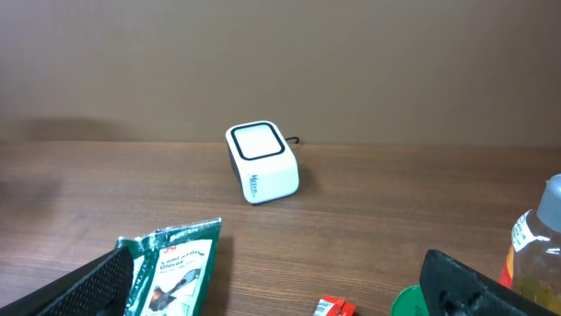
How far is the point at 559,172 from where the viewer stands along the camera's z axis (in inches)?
18.78

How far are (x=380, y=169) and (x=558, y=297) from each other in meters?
0.348

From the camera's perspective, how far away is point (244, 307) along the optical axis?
0.296m

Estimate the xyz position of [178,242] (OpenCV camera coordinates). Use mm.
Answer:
(-120, 100, 351)

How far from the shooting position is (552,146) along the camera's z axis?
556 mm

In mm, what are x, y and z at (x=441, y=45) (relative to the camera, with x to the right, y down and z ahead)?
(279, -195, 514)

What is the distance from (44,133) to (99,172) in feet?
1.082

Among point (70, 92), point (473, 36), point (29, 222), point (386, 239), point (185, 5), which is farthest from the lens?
point (70, 92)

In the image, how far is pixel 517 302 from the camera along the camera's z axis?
0.063 m

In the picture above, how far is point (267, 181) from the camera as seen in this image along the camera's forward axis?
0.446 m

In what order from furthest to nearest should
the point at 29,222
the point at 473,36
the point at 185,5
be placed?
1. the point at 185,5
2. the point at 473,36
3. the point at 29,222

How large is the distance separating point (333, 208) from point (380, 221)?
2.68 inches

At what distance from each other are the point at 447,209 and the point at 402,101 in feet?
0.783

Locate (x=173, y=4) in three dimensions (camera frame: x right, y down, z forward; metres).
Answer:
(-0.204, -0.294, 0.561)

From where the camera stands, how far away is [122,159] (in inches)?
24.83

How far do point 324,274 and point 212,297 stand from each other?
121 mm

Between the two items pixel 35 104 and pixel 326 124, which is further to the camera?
pixel 35 104

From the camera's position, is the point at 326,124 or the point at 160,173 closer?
the point at 160,173

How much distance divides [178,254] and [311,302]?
0.152m

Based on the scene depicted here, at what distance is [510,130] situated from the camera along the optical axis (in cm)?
55.9

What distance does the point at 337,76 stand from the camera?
571mm

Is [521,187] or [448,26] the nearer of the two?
[521,187]

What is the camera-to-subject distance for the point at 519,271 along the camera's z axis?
0.194m
